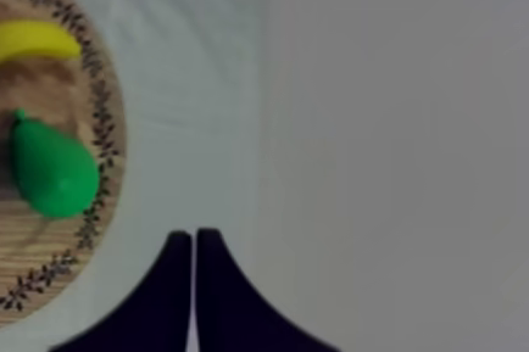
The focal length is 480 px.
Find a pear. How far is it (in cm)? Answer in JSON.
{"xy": [53, 167], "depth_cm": 32.2}
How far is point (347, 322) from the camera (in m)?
0.482
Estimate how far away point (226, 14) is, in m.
0.533
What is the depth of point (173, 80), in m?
0.477
